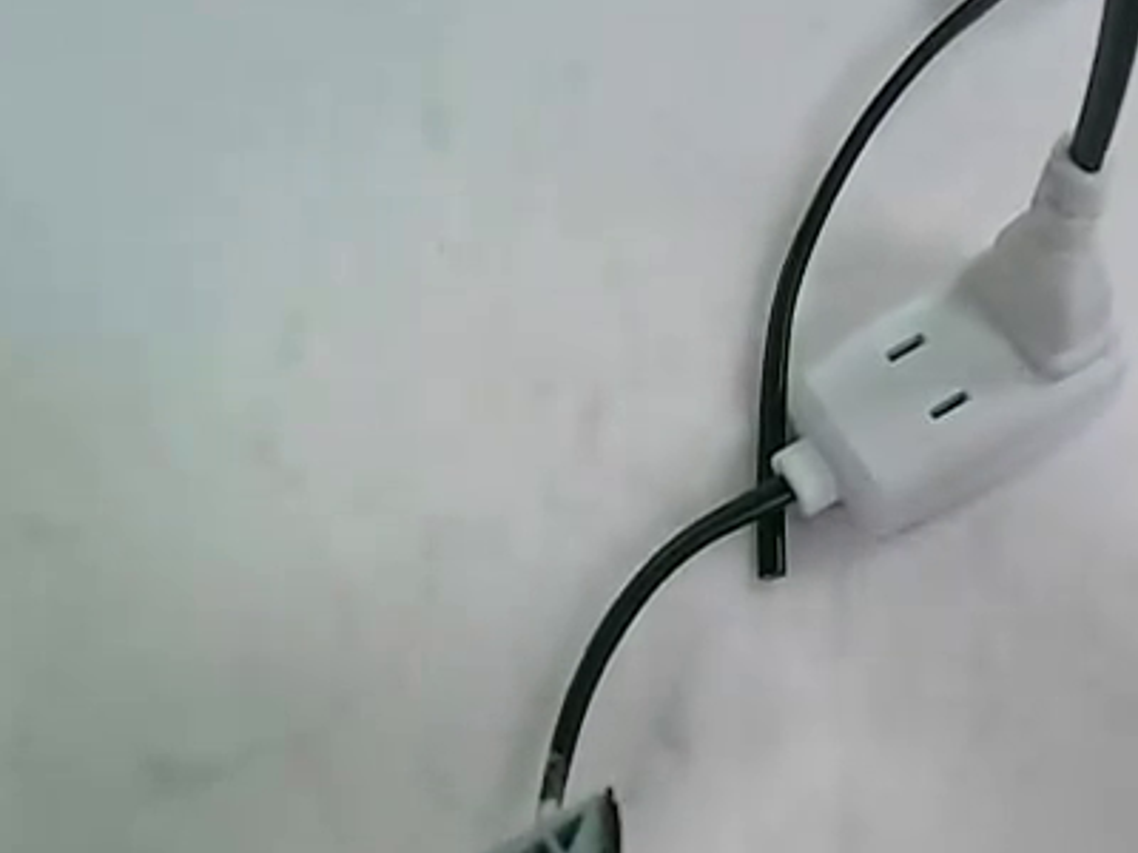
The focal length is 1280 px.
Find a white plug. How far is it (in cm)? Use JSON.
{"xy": [988, 371], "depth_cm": 19.5}
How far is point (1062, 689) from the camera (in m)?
0.200
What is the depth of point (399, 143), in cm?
23.7
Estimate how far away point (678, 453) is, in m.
0.216
